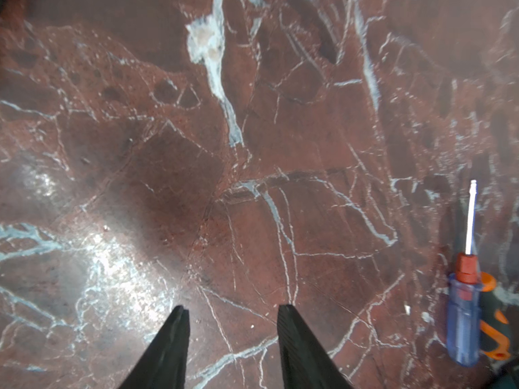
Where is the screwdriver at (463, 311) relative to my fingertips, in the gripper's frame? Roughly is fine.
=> right by 0.20m, then down by 0.09m, then forward by 0.06m
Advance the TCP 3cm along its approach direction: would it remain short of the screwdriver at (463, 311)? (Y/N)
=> Y
